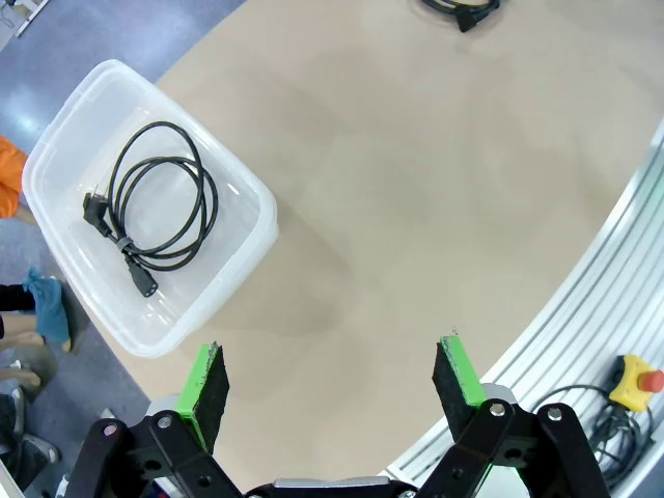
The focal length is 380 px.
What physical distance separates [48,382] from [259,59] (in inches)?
72.95

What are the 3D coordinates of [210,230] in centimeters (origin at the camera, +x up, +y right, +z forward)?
(2.9, -14.0, 42.2)

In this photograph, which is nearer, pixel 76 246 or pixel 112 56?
pixel 76 246

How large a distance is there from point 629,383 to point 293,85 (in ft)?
2.227

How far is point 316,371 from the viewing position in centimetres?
41.6

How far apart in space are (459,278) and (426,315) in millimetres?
56

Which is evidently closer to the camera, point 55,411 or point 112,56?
point 55,411

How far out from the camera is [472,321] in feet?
1.321

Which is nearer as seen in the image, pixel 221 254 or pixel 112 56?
pixel 221 254

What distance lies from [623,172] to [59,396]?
2.153 metres

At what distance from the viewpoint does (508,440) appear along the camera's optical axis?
87 millimetres

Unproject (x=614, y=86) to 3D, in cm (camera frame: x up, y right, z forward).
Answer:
(25.4, 42.6, 40.6)

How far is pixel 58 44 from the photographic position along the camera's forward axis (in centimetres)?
168.5

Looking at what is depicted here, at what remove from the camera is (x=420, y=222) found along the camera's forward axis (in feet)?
1.379

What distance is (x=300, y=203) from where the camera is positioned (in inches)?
17.22

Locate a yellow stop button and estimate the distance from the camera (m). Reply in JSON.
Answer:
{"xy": [633, 383], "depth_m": 0.438}

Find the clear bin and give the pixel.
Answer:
(254, 222)

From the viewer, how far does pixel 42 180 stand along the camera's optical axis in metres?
0.387

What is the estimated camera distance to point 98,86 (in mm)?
380
